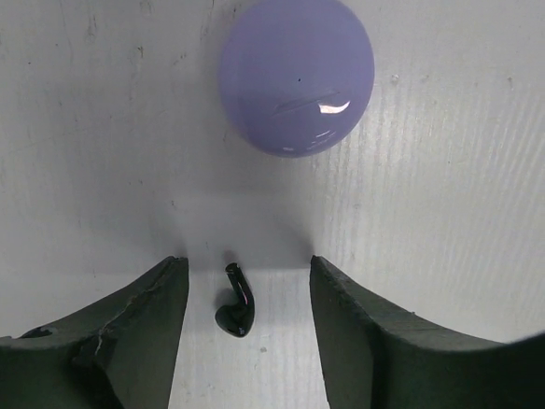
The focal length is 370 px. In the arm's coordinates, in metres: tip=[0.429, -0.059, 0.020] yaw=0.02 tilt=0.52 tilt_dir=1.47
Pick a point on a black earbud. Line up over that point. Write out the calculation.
Black earbud: at (234, 319)
Spot straight below the gripper: (246, 260)
Offset right in the image ≈ -0.006 m
Offset up in the image ≈ -0.026 m
Image right, in the arm's axes = (cos(yaw), sin(yaw)) = (cos(0.02), sin(0.02)) = (1.000, 0.020)
Image up, in the arm's axes = (-sin(yaw), cos(yaw)) = (-0.020, 1.000)
Move = offset right × image right + offset up × image up = -0.006 × (1.000, 0.020) + (-0.026) × (-0.020, 1.000) = (-0.005, -0.026) m
Goal = tip + move = (0.429, -0.059) + (-0.005, -0.026) = (0.424, -0.085) m
Length of the move = √((-0.005)² + (-0.026)²) = 0.026 m
Lined up before moving (within 0.02 m)? 0.026 ≥ 0.02, so no
